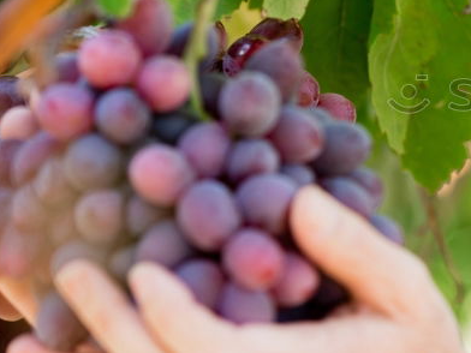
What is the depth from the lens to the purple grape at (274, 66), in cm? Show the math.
Edge pixels: (248, 58), (298, 97)
Real span parallel to the image plane ~ 2.1 cm
Apparent span = sqrt((298 - 248)**2 + (97 - 58)**2) = 63 px
Focal length ~ 3480 px
Distance = focal length * real span / apparent span = 3480 * 2.1 / 63 = 116.0 cm
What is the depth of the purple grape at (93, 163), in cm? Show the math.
Edge pixels: (62, 163), (124, 163)
Real span parallel to the image plane ~ 2.1 cm
Apparent span = 124 - 62 = 62 px
Distance = focal length * real span / apparent span = 3480 * 2.1 / 62 = 117.9 cm
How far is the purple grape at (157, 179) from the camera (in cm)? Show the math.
Edge pixels: (135, 154), (182, 193)
Real span parallel to the image plane ~ 2.0 cm
Apparent span = sqrt((182 - 135)**2 + (193 - 154)**2) = 61 px
Distance = focal length * real span / apparent span = 3480 * 2.0 / 61 = 114.1 cm
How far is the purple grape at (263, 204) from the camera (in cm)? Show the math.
Edge pixels: (236, 190), (297, 190)
Real span parallel to the image plane ~ 2.0 cm
Apparent span = 297 - 236 = 61 px
Distance = focal length * real span / apparent span = 3480 * 2.0 / 61 = 114.1 cm
